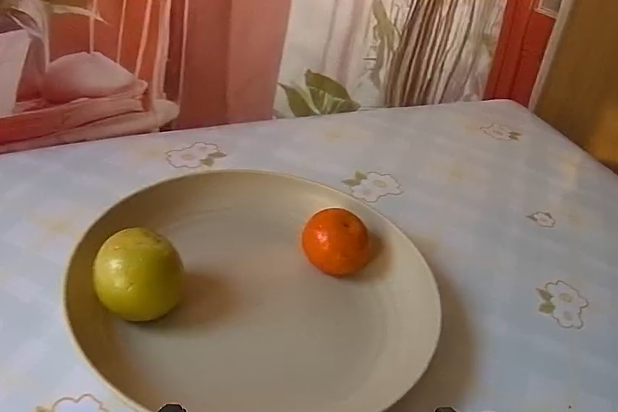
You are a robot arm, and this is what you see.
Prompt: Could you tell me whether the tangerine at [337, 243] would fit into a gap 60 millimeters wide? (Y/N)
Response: Y

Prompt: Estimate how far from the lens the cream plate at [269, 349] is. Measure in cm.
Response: 28.8

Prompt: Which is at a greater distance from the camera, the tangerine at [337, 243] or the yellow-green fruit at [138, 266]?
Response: tangerine

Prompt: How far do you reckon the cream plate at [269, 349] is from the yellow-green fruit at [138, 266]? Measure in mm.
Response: 78

